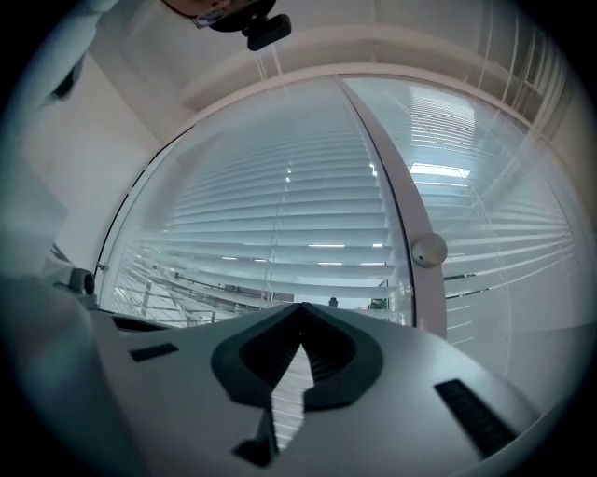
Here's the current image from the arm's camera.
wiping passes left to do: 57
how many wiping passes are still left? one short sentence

There are 57 wiping passes left.

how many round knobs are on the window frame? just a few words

one round knob

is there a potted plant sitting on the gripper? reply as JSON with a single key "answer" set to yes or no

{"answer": "no"}

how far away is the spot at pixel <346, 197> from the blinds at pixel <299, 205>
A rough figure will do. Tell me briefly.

roughly 7 cm

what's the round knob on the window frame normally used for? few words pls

opening or closing the window

